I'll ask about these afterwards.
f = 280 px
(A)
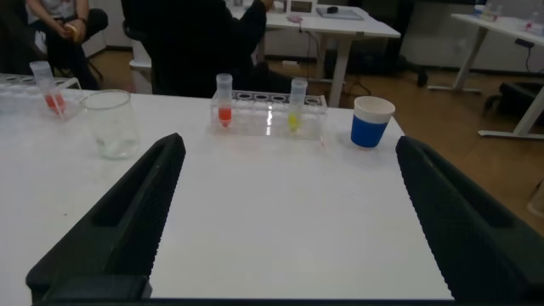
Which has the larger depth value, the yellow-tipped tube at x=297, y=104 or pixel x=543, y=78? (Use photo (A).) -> Pixel x=543, y=78
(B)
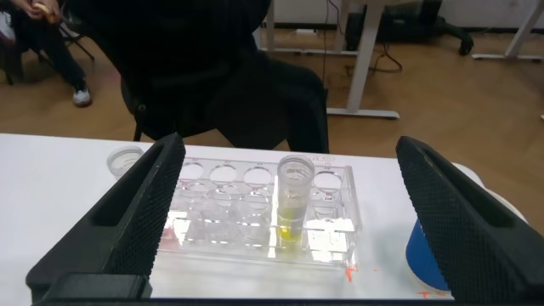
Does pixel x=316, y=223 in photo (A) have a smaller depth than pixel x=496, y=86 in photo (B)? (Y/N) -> Y
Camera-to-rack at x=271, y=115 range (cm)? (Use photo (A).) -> About 59.5 centimetres
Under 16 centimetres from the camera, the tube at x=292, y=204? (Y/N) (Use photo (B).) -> N
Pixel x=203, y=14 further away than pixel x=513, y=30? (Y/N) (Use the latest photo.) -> N
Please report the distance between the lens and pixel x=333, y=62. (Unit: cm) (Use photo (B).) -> About 231.2 centimetres
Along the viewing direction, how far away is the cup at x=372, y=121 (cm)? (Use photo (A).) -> About 52.5 centimetres
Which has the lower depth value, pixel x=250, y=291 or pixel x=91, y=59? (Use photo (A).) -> Pixel x=250, y=291
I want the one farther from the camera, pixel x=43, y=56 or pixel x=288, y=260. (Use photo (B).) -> Pixel x=43, y=56
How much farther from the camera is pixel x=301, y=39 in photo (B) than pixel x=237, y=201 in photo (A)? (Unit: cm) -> 227.4 centimetres
